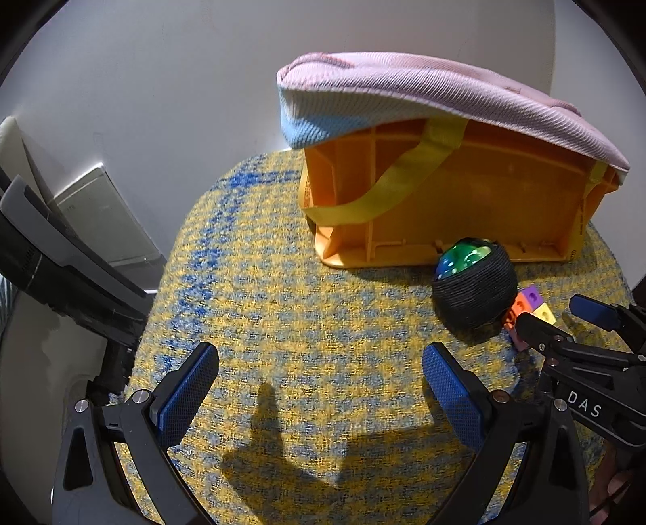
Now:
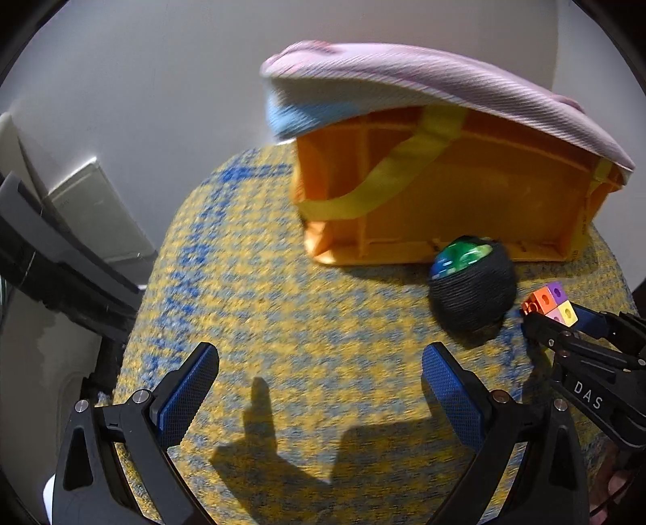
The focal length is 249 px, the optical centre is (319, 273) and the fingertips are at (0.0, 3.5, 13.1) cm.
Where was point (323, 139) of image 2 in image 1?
[333, 149]
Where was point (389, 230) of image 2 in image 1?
[395, 233]
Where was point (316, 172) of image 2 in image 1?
[325, 179]
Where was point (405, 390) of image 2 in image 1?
[411, 385]
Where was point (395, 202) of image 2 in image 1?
[400, 207]
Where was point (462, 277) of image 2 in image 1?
[463, 277]
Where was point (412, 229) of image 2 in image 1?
[417, 232]
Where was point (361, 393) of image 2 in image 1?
[370, 388]
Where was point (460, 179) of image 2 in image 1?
[462, 184]
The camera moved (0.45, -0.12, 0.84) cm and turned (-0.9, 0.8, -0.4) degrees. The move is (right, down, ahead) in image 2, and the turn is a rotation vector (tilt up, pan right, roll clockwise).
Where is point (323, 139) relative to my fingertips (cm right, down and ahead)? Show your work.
Same point in image 1: (333, 149)
Lens distortion: too large to triangulate
Estimated depth ~ 11.1 cm
Right of the camera ~ 0.2 cm
Down from the camera ~ -6.7 cm
Offset = (right, down, depth) - fingertips = (0.2, -6.7, 11.1) - (0.0, 3.5, 13.1) = (0.2, -10.2, -2.0) cm
Would the fingertips close on that exact spot? no
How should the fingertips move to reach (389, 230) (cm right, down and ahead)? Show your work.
Same point in image 1: (395, 233)
Lens distortion: small
Corrected for the turn = (395, 233) rotated by (0.9, -0.8, 0.4) degrees = (392, 230)
Parallax in x = 392 - 389 = 3 px, too small to triangulate
Estimated depth ~ 17.0 cm
Right of the camera ~ 5.0 cm
Down from the camera ~ -3.1 cm
Offset = (right, down, depth) - fingertips = (5.0, -3.1, 17.0) - (0.0, 3.5, 13.1) = (5.0, -6.6, 3.9) cm
Would the fingertips close on that exact spot? no
